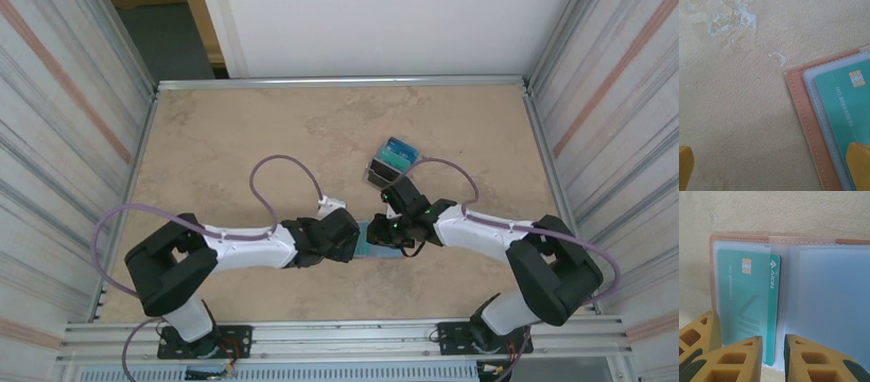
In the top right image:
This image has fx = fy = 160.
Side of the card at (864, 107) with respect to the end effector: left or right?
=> Right.
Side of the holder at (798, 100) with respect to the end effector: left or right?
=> Right.
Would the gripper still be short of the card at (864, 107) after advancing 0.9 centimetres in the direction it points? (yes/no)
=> Yes.
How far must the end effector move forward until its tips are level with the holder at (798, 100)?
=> 3.3 centimetres.
